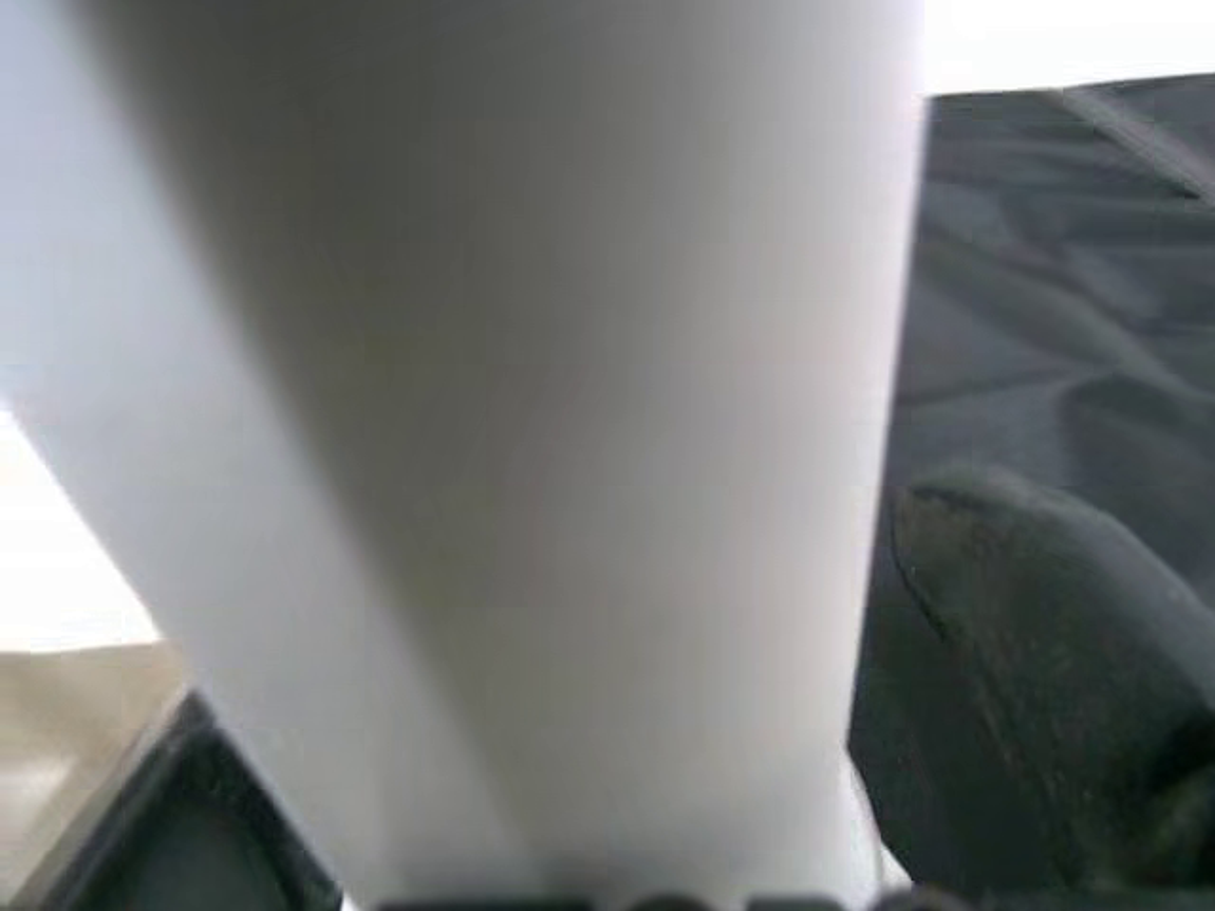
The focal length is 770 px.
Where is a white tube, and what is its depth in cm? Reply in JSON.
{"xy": [483, 465], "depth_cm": 5.0}
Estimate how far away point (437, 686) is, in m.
0.060
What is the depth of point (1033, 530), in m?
0.075
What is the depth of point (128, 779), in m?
0.073
